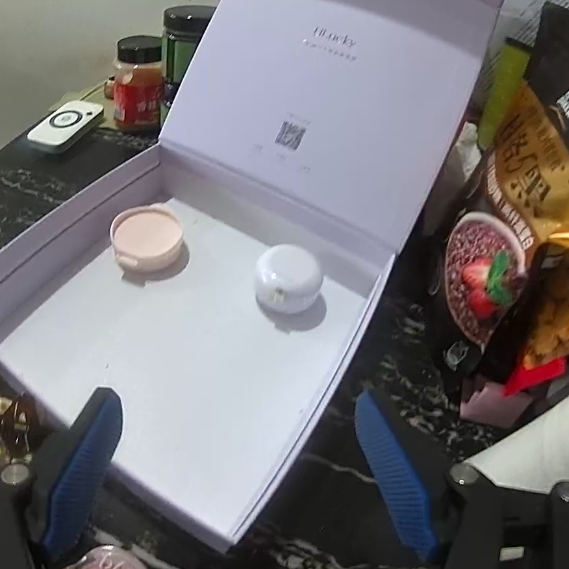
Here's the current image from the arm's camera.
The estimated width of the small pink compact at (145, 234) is 5.7 centimeters.
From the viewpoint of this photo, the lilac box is 27.5 centimeters away.
